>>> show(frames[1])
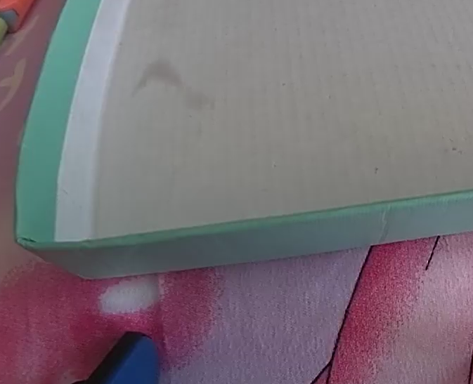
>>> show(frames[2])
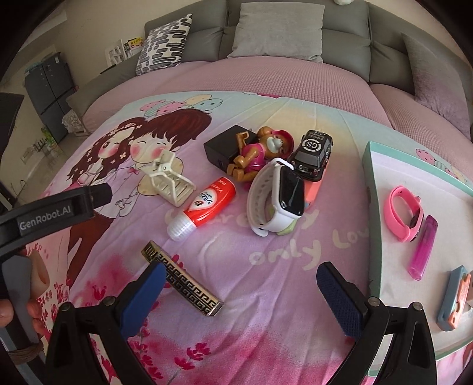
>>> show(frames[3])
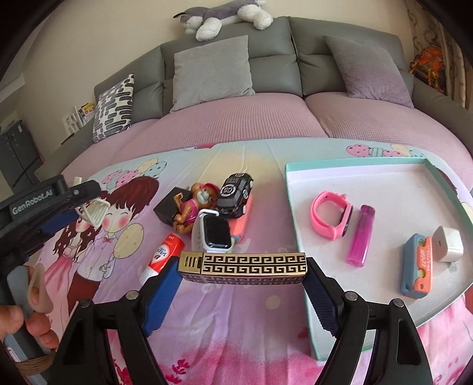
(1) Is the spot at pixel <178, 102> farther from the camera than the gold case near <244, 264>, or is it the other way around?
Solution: spot at pixel <178, 102>
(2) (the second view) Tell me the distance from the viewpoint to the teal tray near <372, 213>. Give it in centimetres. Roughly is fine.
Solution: 13
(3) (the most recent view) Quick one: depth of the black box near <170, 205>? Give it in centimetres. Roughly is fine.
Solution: 23
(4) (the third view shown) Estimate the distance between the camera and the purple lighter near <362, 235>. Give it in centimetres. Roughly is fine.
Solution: 16
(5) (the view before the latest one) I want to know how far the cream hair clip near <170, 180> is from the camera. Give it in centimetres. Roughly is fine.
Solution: 16
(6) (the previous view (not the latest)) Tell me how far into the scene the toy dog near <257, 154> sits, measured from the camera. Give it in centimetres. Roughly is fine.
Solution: 17
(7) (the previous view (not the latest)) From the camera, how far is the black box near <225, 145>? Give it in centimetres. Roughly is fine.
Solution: 19
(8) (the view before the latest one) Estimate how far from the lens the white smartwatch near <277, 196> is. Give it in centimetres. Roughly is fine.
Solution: 13
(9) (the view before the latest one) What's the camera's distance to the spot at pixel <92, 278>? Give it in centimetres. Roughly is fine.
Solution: 14
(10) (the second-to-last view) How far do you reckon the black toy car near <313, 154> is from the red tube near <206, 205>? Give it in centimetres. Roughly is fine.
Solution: 10
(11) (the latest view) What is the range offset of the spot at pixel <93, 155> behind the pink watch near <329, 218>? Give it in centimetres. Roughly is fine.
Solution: 53
